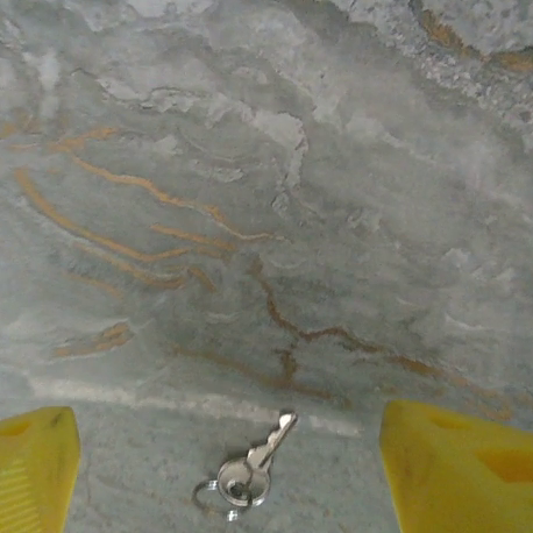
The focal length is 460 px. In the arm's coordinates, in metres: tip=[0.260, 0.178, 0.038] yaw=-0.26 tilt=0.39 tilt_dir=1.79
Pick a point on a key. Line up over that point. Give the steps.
Key: at (248, 468)
Spot straight below the gripper: (247, 382)
Offset right in the picture ≈ -0.001 m
Offset up in the picture ≈ -0.025 m
Picture right, in the arm's axes = (cos(yaw), sin(yaw)) = (cos(-0.26), sin(-0.26)) = (0.966, -0.257)
Picture up, in the arm's axes = (-sin(yaw), cos(yaw)) = (0.257, 0.966)
Move = offset right · picture right + offset up · picture up = -0.001 · (0.966, -0.257) + (-0.025) · (0.257, 0.966) = (-0.007, -0.024) m
New position = tip + move = (0.260, 0.178) + (-0.007, -0.024) = (0.253, 0.154) m
Distance to move = √((-0.007)² + (-0.024)²) = 0.025 m
Lined up to begin with (within 0.02 m)? 0.025 ≥ 0.02, so no
